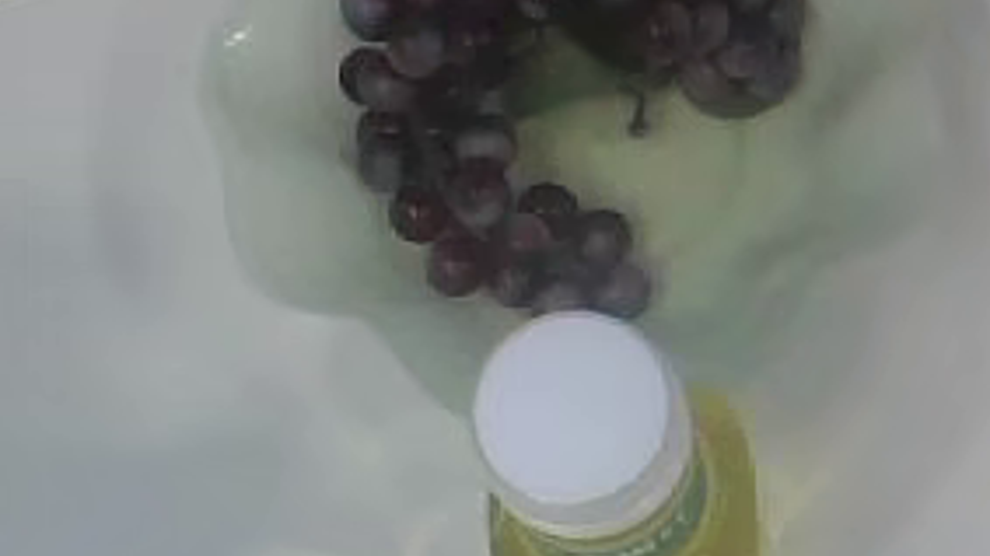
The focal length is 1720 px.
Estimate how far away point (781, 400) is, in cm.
53.0
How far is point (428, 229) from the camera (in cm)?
53.3
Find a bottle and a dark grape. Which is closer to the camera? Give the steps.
Bottle: pixel (627, 533), depth ≈ 33.3 cm
Dark grape: pixel (372, 8), depth ≈ 52.0 cm
Comparison: 33.3 < 52.0
Closer: bottle
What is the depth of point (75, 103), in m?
0.59
